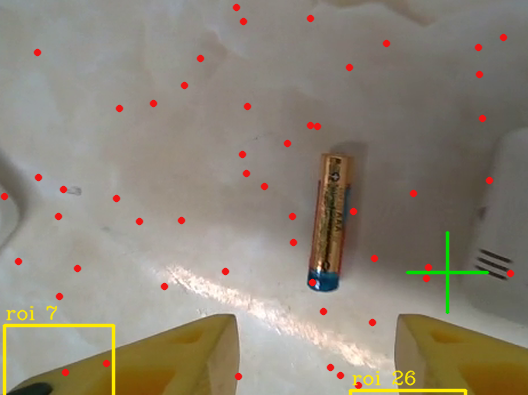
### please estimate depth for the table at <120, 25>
0.156 m

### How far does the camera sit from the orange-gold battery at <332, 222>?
0.138 m

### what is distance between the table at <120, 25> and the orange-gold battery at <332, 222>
0.100 m

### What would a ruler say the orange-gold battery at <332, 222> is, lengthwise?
0.043 m

